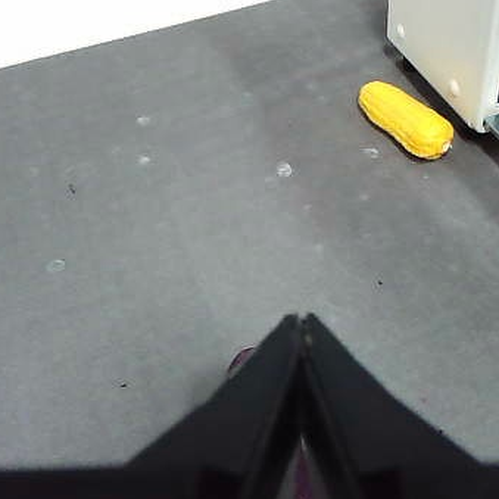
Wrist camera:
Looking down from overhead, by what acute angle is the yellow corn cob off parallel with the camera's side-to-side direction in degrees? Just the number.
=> 60
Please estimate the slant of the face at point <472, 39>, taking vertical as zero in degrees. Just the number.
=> 1
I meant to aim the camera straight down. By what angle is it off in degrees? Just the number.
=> 43
